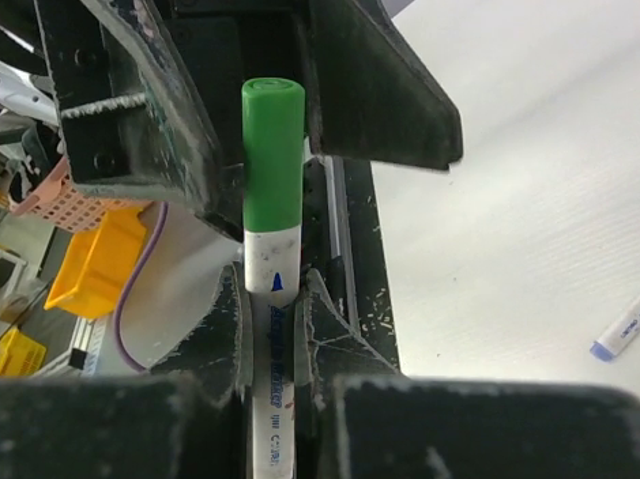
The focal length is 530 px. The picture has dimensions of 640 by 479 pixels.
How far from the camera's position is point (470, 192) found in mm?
440

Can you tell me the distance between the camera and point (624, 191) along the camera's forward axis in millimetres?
351

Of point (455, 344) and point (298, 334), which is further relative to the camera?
point (455, 344)

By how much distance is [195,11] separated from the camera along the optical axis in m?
0.162

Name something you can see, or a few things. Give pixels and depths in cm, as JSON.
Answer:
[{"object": "white pen", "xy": [270, 281], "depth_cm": 11.7}, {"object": "green cap", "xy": [273, 150], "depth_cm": 10.1}]

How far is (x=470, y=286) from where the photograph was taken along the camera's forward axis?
39.9 centimetres

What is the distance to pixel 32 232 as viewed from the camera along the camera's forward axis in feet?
14.445

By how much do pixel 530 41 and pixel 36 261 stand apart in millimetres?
4573

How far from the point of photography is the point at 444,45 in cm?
55.4

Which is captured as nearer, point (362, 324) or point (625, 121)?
point (625, 121)

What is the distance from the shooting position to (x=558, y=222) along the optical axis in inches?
14.71

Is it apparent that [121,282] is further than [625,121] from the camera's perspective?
Yes

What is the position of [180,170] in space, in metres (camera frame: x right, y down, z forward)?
(-0.029, -0.014, 0.108)

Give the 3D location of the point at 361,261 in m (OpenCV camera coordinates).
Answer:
(0.038, 0.020, 0.503)

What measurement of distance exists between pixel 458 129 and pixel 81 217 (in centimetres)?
89.8

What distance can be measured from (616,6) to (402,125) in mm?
390

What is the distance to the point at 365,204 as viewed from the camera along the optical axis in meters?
0.533

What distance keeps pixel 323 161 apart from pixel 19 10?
421 millimetres
